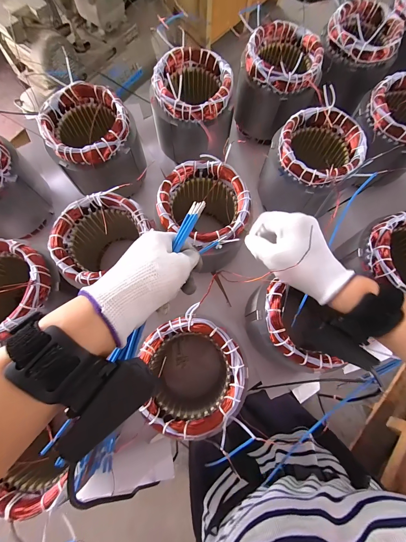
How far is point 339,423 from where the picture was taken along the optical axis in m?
1.214

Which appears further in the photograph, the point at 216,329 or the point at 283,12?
the point at 283,12

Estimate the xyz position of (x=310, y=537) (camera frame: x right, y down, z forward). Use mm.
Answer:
(81, 199, 187)

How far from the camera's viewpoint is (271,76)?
1.453 feet

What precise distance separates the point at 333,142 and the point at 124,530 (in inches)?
57.55

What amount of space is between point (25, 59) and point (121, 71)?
46.1cm

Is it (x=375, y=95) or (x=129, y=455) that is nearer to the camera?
(x=129, y=455)

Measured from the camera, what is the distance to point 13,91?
1713 mm

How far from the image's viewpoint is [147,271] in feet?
0.624

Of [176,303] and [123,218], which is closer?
[123,218]

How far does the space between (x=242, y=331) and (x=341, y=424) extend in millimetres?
1143

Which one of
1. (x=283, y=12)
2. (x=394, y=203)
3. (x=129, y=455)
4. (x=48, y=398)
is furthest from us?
(x=283, y=12)

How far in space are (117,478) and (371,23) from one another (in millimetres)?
978

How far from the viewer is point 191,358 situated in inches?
18.63

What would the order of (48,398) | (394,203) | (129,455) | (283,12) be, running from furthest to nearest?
(283,12)
(394,203)
(129,455)
(48,398)

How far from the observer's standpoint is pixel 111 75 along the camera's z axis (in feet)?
4.473

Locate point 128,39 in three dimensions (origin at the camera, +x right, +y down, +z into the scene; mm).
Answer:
(-385, -1198, 1294)

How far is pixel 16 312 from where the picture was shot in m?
0.322

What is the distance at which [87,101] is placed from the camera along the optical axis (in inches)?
17.72

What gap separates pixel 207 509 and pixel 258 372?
0.223 m

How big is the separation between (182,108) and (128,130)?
98mm

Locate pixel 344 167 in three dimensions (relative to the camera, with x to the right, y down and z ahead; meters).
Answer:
(0.219, -0.160, 0.387)

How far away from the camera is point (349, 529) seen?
7.63 inches
